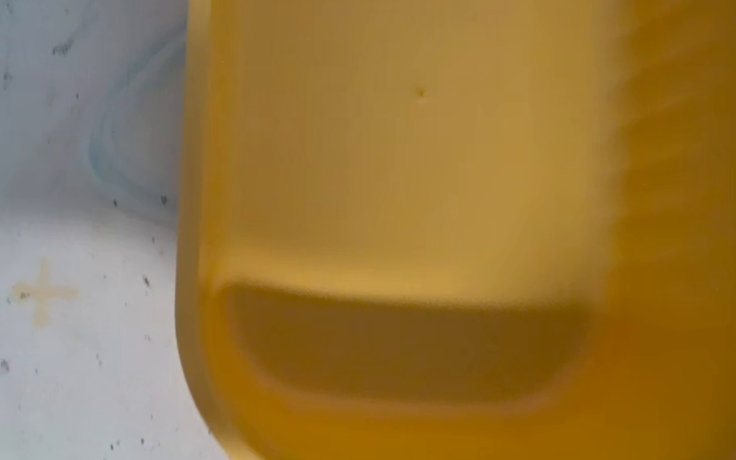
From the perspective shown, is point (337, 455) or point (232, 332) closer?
point (337, 455)

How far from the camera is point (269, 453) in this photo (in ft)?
0.450

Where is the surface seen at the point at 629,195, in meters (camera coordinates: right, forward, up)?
(0.084, 0.225, 0.010)

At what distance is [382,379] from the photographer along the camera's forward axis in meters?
0.205

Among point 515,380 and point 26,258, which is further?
point 515,380

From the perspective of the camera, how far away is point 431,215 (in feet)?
0.704

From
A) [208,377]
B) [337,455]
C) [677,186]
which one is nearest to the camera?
[208,377]

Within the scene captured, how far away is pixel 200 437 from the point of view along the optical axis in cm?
18.8

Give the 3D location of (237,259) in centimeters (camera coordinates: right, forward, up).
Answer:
(-4.8, 19.3, -1.0)

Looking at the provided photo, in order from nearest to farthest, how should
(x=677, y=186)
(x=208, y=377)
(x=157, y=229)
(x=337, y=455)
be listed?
(x=208, y=377)
(x=337, y=455)
(x=157, y=229)
(x=677, y=186)

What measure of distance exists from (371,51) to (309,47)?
2.3 cm

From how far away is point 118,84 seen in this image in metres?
0.189

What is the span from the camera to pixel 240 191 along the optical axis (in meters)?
0.195

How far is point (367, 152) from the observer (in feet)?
0.688

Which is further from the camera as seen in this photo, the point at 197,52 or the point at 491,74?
the point at 491,74

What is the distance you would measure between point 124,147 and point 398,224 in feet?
0.344

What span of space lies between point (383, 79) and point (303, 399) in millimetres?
113

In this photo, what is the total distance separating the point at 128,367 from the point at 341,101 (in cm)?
12.1

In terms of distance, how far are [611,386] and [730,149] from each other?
75mm

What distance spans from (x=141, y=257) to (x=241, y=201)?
4.2 cm

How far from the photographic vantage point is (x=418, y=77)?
21.7 centimetres

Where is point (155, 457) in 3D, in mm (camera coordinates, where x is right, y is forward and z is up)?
(-78, 183, -79)

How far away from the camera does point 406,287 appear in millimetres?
210
